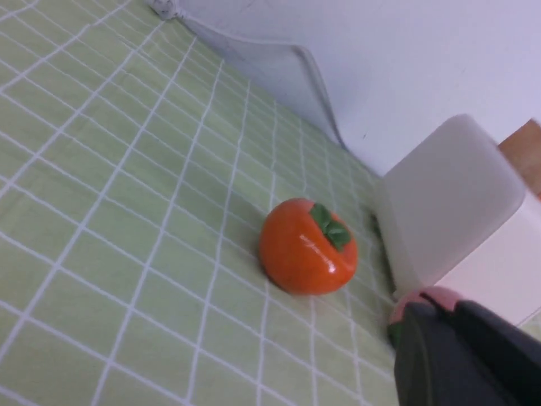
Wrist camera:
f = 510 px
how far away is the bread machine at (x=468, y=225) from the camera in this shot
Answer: Approximately 0.480 m.
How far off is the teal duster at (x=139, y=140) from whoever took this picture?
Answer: There isn't a teal duster in this view.
